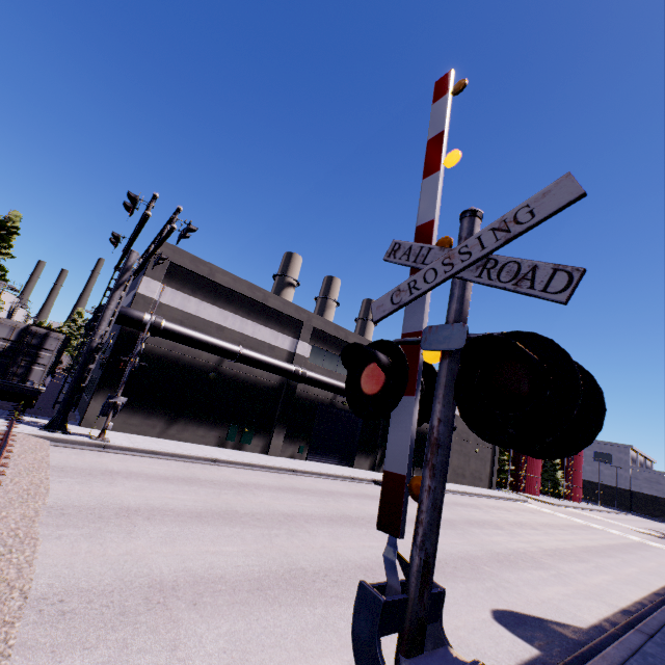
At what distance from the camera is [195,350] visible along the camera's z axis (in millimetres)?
20672

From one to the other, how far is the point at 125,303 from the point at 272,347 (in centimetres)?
1107

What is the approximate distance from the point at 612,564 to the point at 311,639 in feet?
62.5

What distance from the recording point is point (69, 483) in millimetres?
9344

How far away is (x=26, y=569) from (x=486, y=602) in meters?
9.61

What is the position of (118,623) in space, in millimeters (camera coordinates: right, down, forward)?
(-2932, 4003, 4566)

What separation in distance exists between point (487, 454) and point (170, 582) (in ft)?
146

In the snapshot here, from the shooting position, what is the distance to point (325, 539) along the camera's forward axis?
9898 millimetres

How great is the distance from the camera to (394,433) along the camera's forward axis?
2947 mm

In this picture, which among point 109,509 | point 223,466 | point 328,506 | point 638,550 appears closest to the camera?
point 109,509

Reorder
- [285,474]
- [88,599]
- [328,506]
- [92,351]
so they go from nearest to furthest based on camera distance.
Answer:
[88,599]
[328,506]
[92,351]
[285,474]

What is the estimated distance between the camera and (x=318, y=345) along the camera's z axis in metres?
26.6

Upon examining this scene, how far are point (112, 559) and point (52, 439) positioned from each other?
1003cm

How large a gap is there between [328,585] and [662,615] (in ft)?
33.6

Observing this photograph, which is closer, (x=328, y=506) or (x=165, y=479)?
(x=165, y=479)

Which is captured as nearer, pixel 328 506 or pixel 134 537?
pixel 134 537

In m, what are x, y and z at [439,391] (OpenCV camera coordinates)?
(0.86, 0.48, 2.69)

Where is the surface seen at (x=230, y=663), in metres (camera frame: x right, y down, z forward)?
(-1.34, 4.33, 4.35)

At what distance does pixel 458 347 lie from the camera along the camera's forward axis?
2.61m

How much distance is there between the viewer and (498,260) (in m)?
2.65

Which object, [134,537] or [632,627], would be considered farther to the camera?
[632,627]

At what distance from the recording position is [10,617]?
418cm

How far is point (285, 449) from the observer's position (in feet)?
79.3
